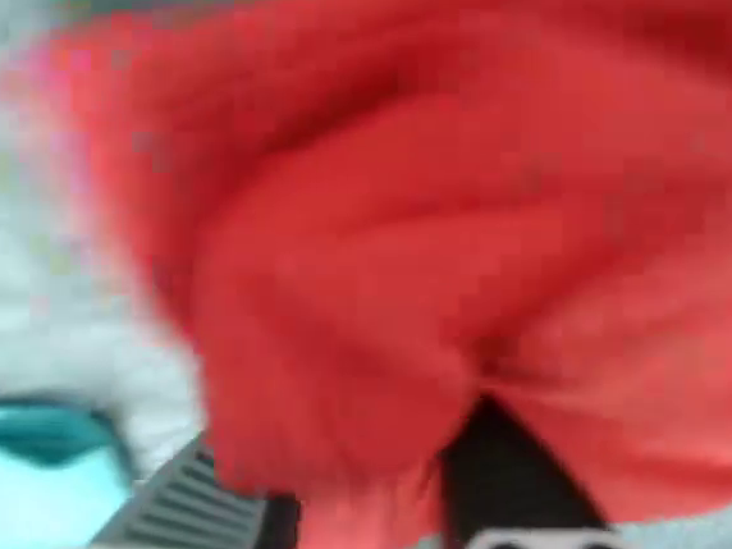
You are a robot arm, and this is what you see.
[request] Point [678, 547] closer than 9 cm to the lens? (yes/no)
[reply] No.
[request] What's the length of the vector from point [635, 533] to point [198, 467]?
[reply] Roughly 16.0 cm.
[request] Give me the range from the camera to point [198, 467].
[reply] Roughly 9.2 cm.
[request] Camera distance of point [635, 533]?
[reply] Roughly 18.9 cm.
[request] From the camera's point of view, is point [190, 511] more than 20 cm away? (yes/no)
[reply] No.
